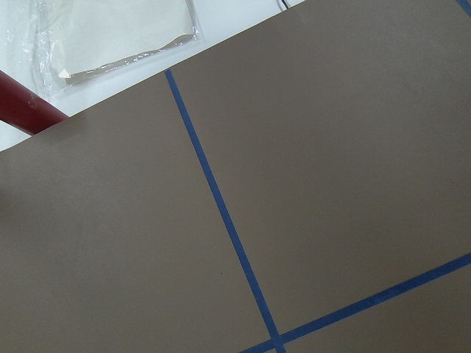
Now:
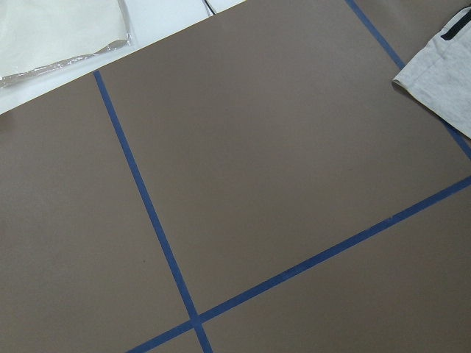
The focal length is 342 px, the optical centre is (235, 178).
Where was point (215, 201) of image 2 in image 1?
[297, 212]
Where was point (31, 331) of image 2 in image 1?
[107, 337]
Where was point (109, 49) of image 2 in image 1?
[175, 44]
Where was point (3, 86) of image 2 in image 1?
[71, 84]
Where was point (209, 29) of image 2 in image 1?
[287, 22]
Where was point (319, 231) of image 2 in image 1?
[415, 251]
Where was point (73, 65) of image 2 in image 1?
[139, 62]
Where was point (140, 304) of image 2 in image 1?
[218, 318]
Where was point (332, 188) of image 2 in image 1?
[431, 203]
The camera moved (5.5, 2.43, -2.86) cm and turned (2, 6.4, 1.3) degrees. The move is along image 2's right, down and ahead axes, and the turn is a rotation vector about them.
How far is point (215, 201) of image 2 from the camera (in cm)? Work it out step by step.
Same point in image 1: (297, 212)
Lens distortion: small
Corrected for the turn = (297, 212) rotated by (-2, -6.4, -1.3) degrees = (259, 223)
Parallax in x = 259 − 215 = 44 px
Pixels from centre = 259 − 235 = 24 px
Depth = (focal length × move right − pixels from centre × move ahead) ÷ parallax = (342 × 5.5 − 24 × (-2.86)) ÷ 44 = (1881 − (-68.64)) ÷ 44 = 1949.64 ÷ 44 = 44.3 cm
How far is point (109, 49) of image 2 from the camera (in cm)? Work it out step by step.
Same point in image 1: (175, 44)
Lens distortion: small
Corrected for the turn = (175, 44) rotated by (-2, -6.4, -1.3) degrees = (133, 56)
Parallax in x = 133 − 109 = 24 px
Pixels from centre = 133 − 235 = -102 px
Depth = (focal length × move right − pixels from centre × move ahead) ÷ parallax = (342 × 5.5 − (-102) × (-2.86)) ÷ 24 = (1881 − 291.72) ÷ 24 = 1589.28 ÷ 24 = 66.2 cm
